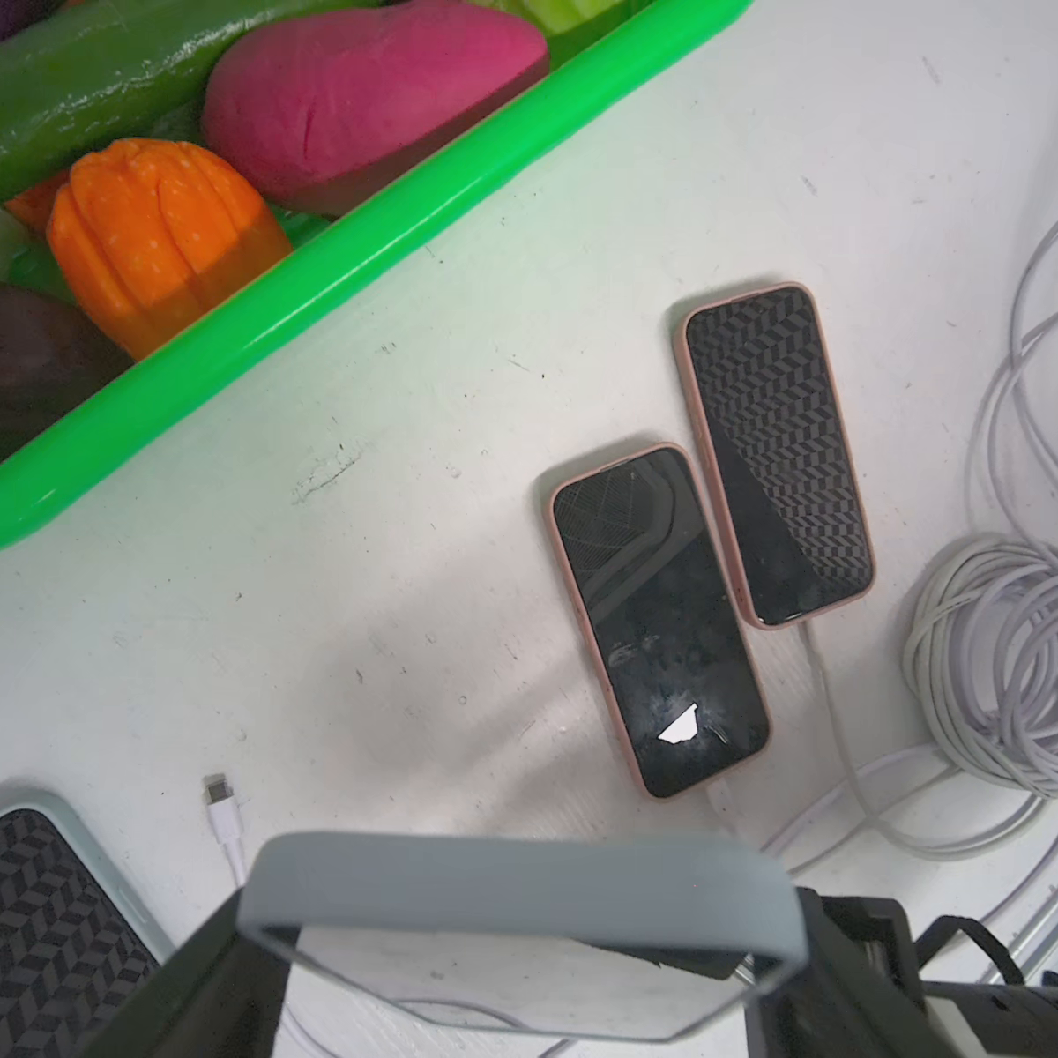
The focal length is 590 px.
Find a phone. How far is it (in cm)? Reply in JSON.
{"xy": [628, 519], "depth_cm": 27.6}
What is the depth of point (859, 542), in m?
0.30
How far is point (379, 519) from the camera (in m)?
0.26
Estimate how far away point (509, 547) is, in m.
0.28
